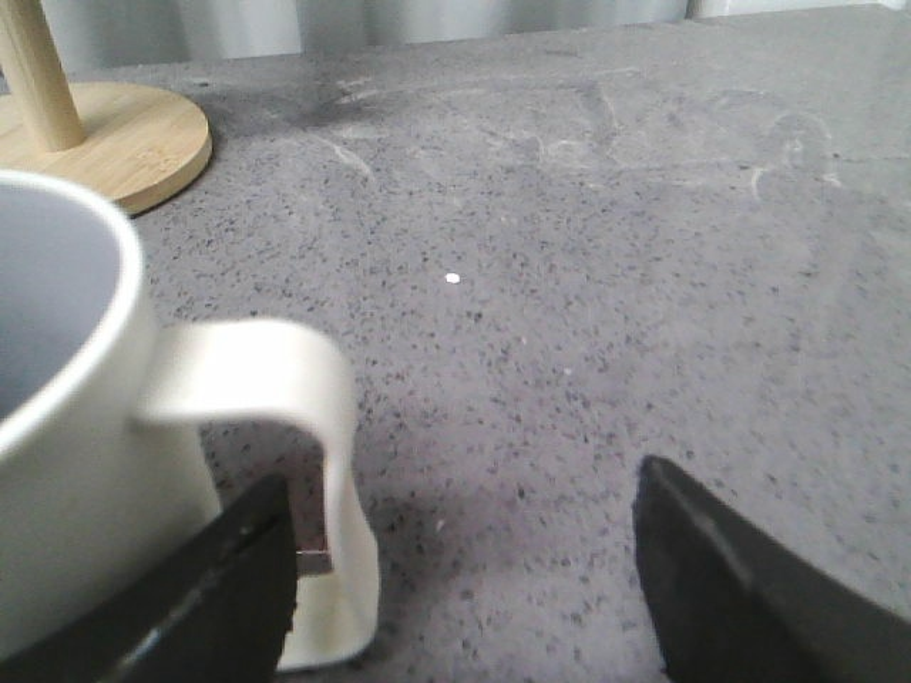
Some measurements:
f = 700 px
how about the cup, up or down from the gripper axis in the gripper cam?
up
So is the cup left of the fingers, or right of them?
left
